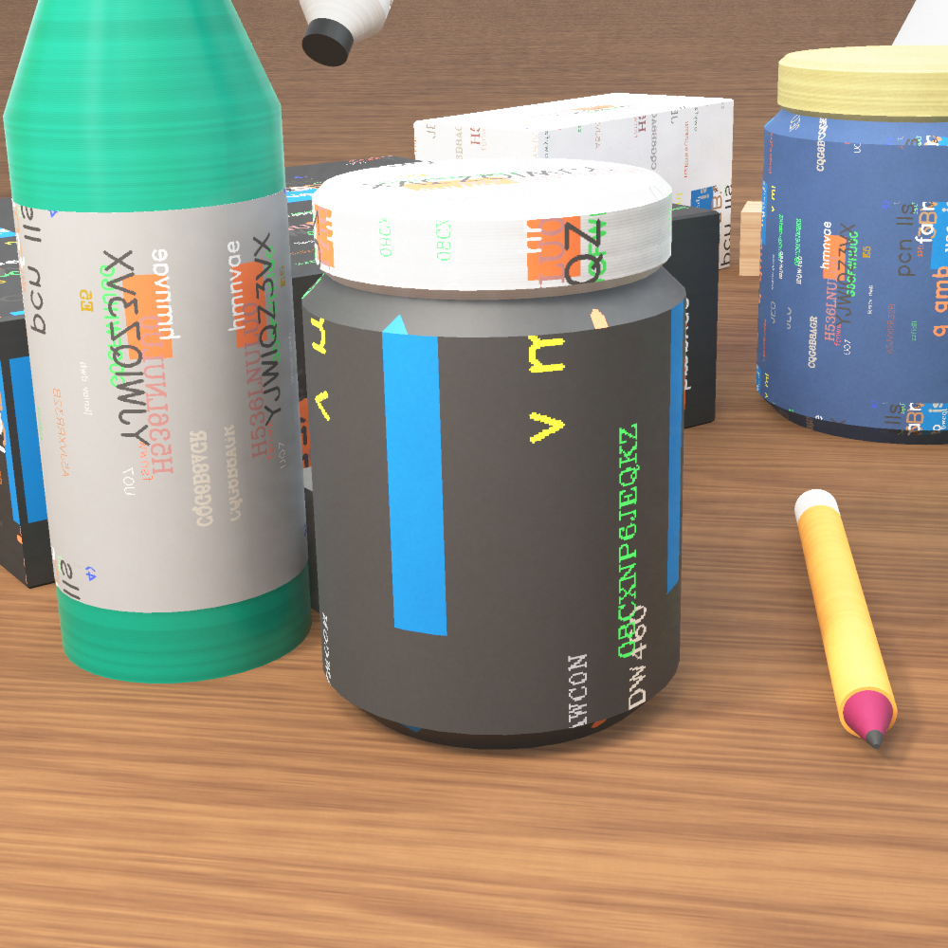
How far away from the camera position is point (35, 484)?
35.7 cm

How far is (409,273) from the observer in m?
0.259

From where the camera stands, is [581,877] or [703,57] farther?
[703,57]

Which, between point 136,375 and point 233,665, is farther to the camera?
point 233,665

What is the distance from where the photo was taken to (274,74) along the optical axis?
1.785 metres

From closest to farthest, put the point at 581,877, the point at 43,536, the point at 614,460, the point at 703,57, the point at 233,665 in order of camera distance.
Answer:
the point at 581,877 → the point at 614,460 → the point at 233,665 → the point at 43,536 → the point at 703,57

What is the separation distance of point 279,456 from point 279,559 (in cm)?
2.1

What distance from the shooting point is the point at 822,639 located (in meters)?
0.317

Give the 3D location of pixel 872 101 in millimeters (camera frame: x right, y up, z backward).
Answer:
(104, 97, -423)

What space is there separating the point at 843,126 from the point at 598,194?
0.190 metres

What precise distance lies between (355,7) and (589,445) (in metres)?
0.804

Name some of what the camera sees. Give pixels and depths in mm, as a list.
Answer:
- jar (497,446): 262 mm

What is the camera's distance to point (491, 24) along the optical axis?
272.7cm

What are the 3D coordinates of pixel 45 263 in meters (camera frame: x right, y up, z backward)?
(-0.078, 0.038, -0.295)

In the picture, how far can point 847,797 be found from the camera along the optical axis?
267 mm

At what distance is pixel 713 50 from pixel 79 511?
1792 millimetres

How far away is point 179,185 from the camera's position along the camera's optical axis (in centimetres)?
28.6

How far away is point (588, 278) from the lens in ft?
0.853
